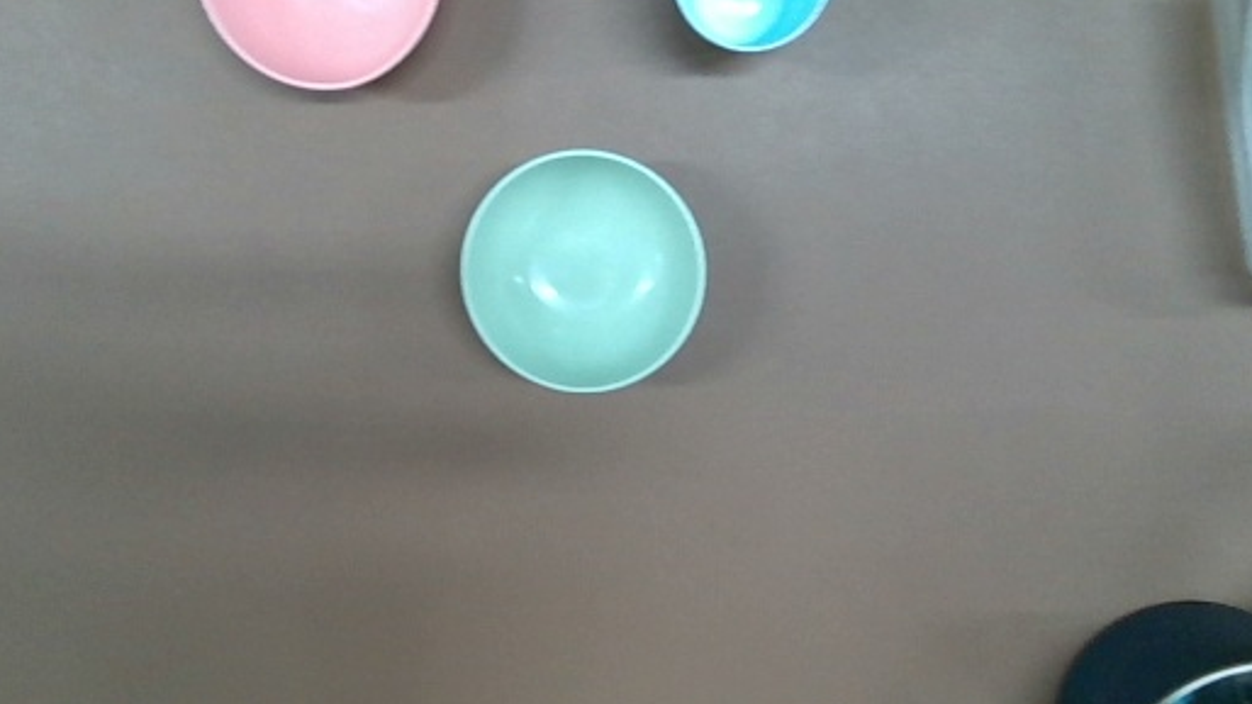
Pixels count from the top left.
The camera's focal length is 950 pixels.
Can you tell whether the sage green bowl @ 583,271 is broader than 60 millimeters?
yep

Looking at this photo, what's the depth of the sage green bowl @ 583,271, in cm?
The camera is 57 centimeters from the sage green bowl @ 583,271.

